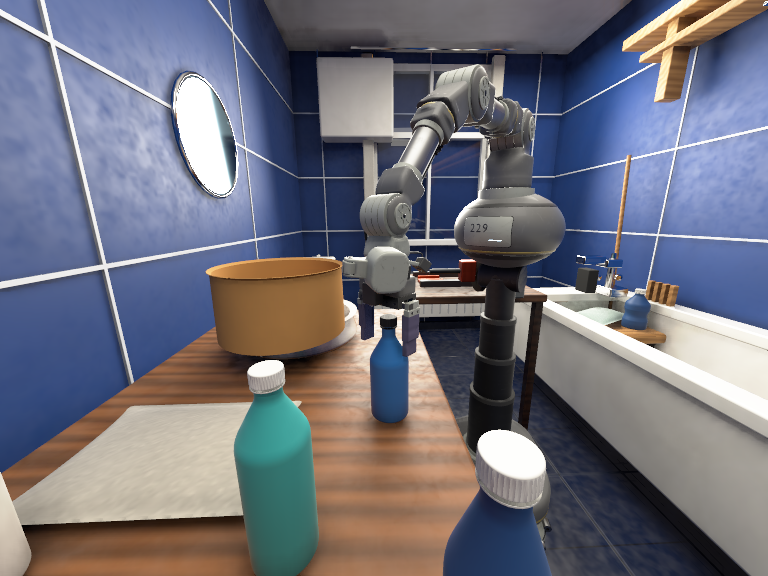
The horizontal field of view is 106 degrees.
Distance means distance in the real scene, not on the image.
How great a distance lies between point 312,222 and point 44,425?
244.8 cm

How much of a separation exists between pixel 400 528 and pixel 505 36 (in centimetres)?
323.0

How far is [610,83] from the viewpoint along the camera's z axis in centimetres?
215.9

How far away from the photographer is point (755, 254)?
1358mm

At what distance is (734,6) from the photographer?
1263mm

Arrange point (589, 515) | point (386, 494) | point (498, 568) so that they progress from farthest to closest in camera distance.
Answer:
point (589, 515) > point (386, 494) > point (498, 568)

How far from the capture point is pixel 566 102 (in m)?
2.646

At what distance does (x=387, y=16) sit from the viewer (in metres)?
2.108

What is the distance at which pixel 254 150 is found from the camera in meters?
1.743

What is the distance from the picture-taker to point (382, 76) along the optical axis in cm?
239.0

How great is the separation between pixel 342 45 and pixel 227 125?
1.717 meters

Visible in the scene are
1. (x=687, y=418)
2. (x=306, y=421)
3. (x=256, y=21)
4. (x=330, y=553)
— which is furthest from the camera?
(x=256, y=21)

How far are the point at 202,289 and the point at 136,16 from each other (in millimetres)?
885

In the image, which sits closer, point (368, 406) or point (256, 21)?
point (368, 406)

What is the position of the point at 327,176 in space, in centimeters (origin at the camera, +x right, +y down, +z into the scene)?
(-54.3, -107.2, 277.8)

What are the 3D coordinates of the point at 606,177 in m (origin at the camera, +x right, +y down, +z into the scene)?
(1.703, -0.846, 2.211)

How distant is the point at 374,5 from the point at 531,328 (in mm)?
2371

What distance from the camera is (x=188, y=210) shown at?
1.106 metres

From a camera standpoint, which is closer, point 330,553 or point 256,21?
point 330,553

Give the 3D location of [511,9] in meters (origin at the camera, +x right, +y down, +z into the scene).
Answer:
(0.904, -1.975, 2.048)

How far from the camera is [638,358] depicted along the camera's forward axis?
1104mm

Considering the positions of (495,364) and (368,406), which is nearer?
(368,406)

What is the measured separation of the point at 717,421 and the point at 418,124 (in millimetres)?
1223
